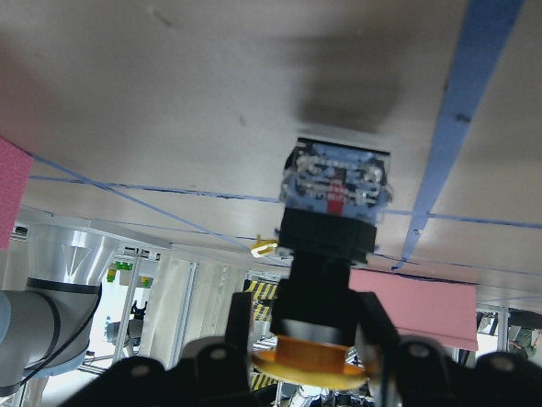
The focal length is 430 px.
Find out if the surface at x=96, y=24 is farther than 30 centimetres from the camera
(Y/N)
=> N.
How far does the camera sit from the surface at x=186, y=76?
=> Its depth is about 13 centimetres.
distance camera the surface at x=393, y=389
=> About 10 centimetres.
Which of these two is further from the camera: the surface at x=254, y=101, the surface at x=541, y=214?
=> The surface at x=541, y=214, by depth.
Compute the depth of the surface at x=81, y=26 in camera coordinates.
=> About 11 centimetres.
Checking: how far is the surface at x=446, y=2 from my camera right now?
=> Somewhere near 8 centimetres.
